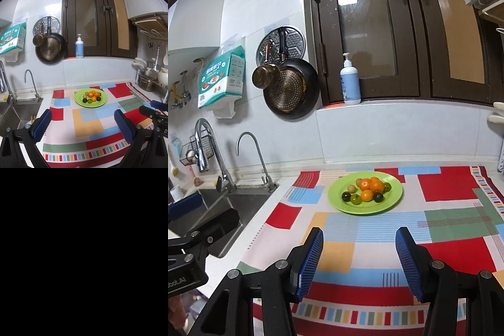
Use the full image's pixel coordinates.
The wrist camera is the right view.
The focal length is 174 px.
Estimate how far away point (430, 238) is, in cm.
34.5
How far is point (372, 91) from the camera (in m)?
0.555
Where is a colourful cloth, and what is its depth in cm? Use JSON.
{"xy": [455, 224], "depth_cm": 36.5}
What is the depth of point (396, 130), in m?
0.557
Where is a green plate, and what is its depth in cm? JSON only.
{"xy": [394, 188], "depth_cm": 50.5}
